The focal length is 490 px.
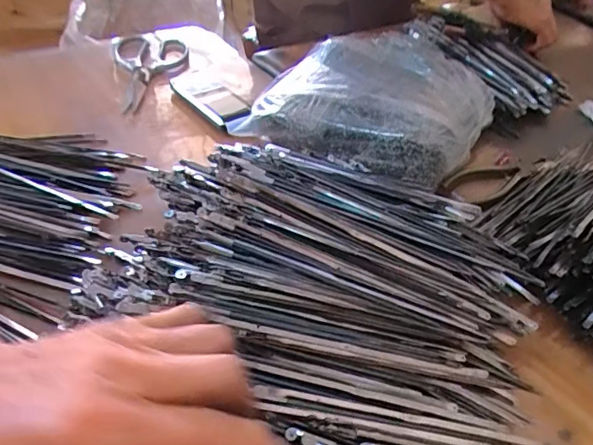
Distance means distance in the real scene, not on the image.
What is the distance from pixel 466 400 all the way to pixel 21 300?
1.029 ft

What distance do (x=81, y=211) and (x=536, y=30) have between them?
2.414 feet

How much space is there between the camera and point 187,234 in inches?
12.90

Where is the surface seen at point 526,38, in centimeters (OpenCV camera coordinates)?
(37.3, -29.8, 78.9)

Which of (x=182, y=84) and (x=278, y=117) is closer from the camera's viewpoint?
(x=278, y=117)

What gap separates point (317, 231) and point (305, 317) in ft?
0.192

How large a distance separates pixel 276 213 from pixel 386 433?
15.0 cm

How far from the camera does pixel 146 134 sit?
1.833ft

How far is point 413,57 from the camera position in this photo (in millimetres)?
574

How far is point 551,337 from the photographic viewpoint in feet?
1.247

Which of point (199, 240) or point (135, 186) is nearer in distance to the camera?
point (199, 240)

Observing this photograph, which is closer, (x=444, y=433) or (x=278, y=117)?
(x=444, y=433)

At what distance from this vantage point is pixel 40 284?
365mm

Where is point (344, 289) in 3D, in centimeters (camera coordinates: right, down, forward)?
(3.0, 4.2, 30.6)

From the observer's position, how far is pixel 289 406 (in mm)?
271

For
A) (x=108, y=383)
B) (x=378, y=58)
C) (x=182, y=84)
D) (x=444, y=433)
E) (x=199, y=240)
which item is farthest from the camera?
(x=182, y=84)

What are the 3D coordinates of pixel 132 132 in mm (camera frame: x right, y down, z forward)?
(-196, -107, 583)

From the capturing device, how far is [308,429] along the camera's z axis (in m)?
0.266

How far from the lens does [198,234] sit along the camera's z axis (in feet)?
1.057

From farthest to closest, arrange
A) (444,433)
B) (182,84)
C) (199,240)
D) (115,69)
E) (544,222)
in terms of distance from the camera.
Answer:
(182,84) > (115,69) > (544,222) > (199,240) > (444,433)

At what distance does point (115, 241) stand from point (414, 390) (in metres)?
0.264

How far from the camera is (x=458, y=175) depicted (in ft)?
1.648

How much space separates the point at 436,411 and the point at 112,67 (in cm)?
59.9
